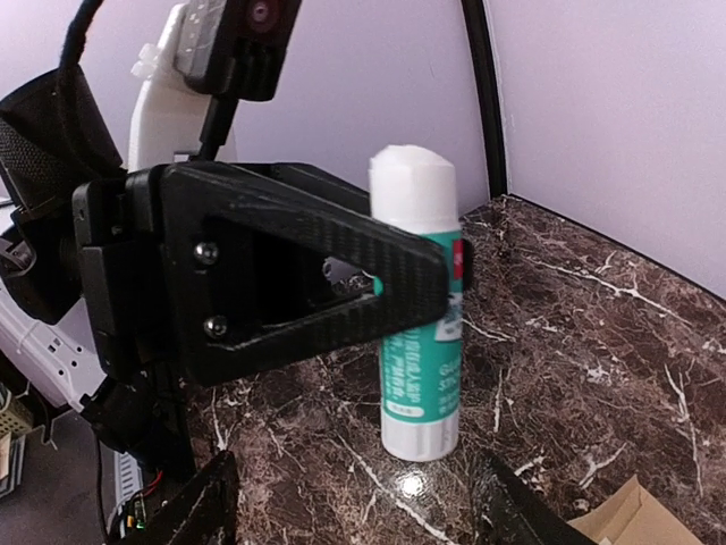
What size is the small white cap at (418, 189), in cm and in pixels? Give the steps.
Physical span: about 2.1 cm
Opposite edges: (370, 189), (455, 189)
Span in the image = 455 - 370 = 85 px
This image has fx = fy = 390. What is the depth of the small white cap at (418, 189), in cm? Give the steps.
Depth = focal length * physical span / span in the image = 390 * 2.1 / 85 = 9.6 cm
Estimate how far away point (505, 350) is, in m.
0.451
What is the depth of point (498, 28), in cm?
58.0
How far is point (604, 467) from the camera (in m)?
0.296
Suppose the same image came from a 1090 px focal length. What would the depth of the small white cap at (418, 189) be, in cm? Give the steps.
Depth = focal length * physical span / span in the image = 1090 * 2.1 / 85 = 26.9 cm
